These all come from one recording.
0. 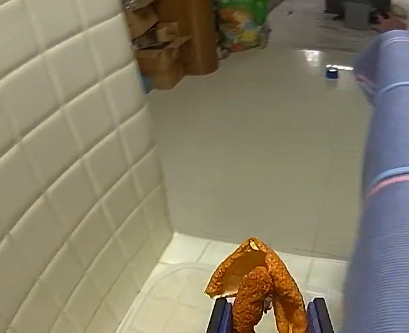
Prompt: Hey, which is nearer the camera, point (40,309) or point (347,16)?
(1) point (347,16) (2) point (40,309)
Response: (2)

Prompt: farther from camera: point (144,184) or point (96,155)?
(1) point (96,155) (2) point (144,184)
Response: (2)

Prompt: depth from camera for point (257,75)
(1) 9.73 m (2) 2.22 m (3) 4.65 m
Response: (2)

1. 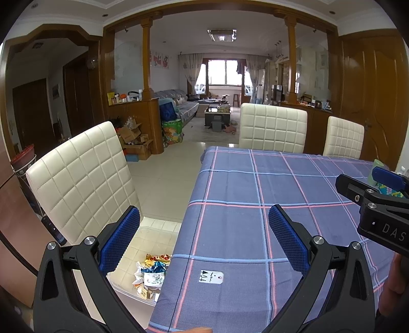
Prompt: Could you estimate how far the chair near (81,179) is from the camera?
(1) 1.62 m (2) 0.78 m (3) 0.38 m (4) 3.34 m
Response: (3)

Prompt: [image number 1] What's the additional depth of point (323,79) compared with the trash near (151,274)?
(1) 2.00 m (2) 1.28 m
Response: (2)

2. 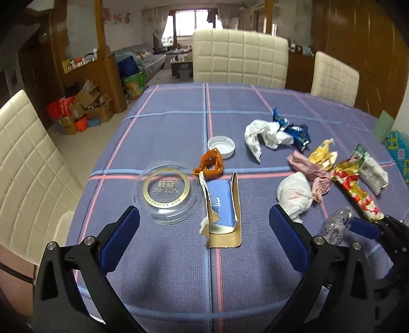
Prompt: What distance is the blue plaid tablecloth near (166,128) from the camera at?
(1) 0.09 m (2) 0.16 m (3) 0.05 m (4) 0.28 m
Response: (4)

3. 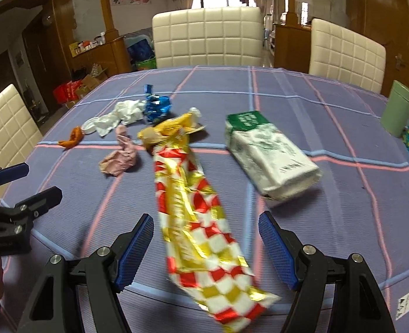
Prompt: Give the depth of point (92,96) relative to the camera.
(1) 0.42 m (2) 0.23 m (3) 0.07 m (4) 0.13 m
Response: (1)

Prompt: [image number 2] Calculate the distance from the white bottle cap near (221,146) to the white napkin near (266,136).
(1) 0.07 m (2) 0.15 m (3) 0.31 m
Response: (1)

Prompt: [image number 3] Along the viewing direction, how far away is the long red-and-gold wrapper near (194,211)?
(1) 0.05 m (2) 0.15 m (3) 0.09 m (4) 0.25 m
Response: (2)

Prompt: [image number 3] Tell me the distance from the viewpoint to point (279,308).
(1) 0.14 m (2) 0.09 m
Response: (2)

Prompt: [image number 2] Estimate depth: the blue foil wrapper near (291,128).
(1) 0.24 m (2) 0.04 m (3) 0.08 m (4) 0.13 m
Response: (1)

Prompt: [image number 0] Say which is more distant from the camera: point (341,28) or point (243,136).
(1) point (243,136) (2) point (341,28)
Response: (2)

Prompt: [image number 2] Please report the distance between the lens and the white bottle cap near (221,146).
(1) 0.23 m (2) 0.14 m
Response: (1)

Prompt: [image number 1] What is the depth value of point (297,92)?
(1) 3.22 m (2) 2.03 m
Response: (2)

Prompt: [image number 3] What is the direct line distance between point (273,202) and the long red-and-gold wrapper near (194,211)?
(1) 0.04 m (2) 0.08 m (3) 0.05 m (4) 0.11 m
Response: (2)

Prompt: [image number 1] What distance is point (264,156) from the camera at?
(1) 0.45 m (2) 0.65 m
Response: (2)

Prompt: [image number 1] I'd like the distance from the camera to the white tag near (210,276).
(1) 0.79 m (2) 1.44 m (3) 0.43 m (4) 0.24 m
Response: (4)

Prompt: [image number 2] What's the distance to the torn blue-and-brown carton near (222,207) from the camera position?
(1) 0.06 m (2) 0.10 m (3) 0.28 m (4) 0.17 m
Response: (4)

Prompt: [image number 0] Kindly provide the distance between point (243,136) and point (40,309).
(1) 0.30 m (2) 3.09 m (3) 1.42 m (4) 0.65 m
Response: (3)

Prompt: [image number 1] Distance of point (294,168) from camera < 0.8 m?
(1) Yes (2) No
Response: (1)

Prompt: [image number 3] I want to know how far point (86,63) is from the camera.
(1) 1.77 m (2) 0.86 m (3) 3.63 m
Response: (1)

